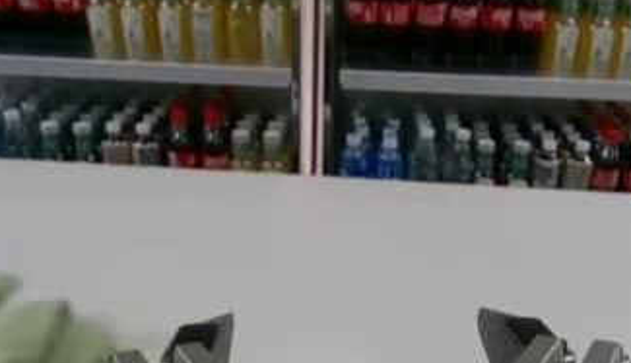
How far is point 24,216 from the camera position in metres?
0.529

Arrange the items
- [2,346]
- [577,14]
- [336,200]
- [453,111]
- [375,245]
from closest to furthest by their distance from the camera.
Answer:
[2,346], [375,245], [336,200], [577,14], [453,111]

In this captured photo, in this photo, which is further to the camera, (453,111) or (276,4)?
(453,111)

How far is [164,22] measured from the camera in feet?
4.658

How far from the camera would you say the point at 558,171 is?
1417 millimetres

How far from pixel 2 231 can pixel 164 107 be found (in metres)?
1.167

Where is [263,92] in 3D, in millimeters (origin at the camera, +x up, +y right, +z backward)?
(219, -126, -1642)

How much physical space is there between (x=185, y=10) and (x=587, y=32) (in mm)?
847

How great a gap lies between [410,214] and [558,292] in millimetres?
152

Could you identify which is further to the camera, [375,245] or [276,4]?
[276,4]

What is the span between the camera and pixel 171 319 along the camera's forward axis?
396mm

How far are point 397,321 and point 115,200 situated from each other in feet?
0.926

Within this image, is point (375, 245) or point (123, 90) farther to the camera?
point (123, 90)

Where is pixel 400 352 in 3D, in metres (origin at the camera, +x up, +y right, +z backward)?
(-0.100, 0.050, -0.366)

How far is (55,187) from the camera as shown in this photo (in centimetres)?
58.4

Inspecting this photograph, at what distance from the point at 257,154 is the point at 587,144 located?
0.750 meters

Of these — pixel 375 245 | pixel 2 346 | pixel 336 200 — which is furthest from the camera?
pixel 336 200

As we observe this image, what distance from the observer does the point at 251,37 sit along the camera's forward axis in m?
1.419

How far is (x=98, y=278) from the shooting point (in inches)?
17.31

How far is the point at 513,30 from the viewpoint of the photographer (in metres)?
1.363

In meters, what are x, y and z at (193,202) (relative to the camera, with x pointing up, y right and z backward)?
(-0.019, -0.102, -0.557)

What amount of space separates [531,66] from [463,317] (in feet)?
3.653

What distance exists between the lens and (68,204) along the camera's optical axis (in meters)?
0.550
